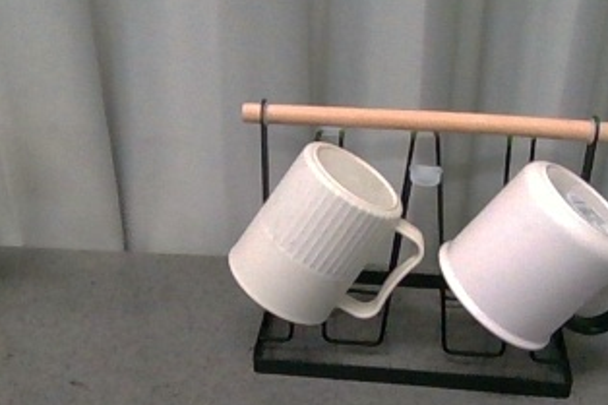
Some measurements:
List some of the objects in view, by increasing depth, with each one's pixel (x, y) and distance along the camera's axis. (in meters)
- white mug: [316, 231]; 0.480 m
- black metal dish rack: [423, 336]; 0.590 m

